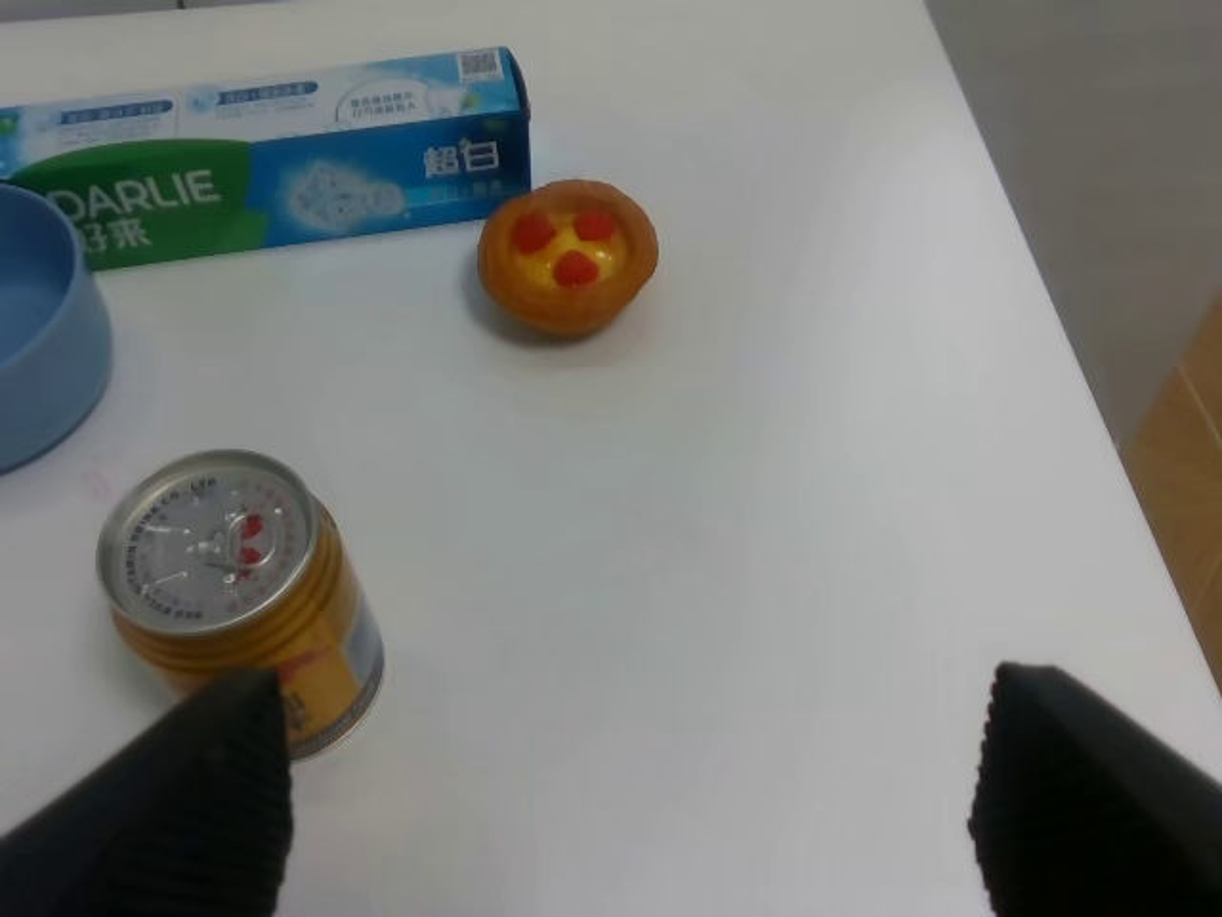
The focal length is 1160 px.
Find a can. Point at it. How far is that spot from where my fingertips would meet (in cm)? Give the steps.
Where the fingertips would meet: at (639, 750), depth ≈ 12.0 cm
Can: at (237, 593), depth ≈ 31.9 cm
Ahead = object depth − fingertip depth = 31.9 − 12.0 = 19.9 cm
Right of the fingertips ≈ -10.6 cm
Down from the fingertips ≈ 0.6 cm
Straight-line distance = √(ahead² + right² + down²) = √(19.9² + (-10.6)² + 0.6²) = 22.6 cm
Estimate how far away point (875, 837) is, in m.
0.36
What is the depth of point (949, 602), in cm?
41.1
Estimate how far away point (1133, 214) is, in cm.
91.5
